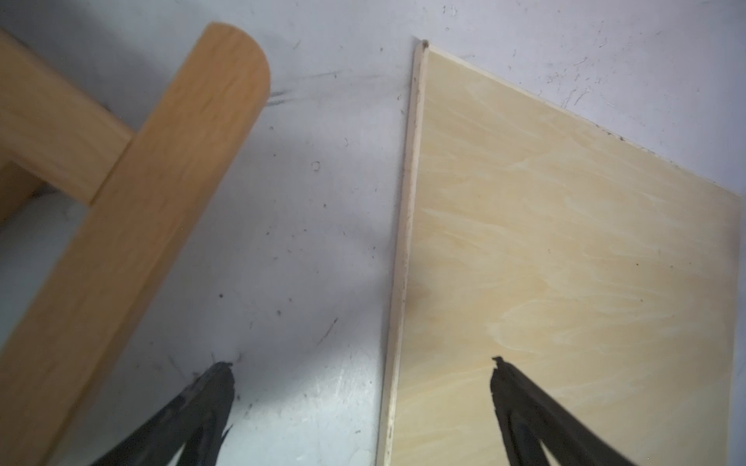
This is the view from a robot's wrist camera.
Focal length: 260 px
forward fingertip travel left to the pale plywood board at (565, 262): 3 inches
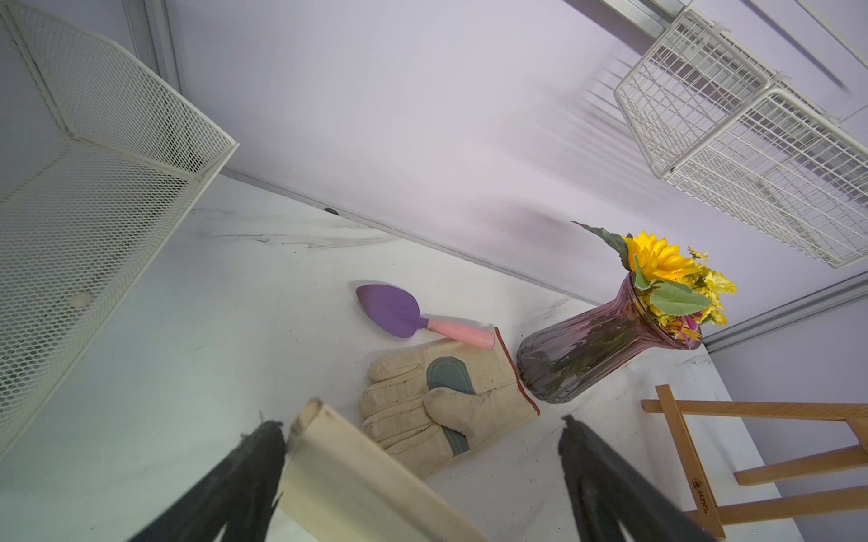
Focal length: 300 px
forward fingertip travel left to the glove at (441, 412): 8 inches
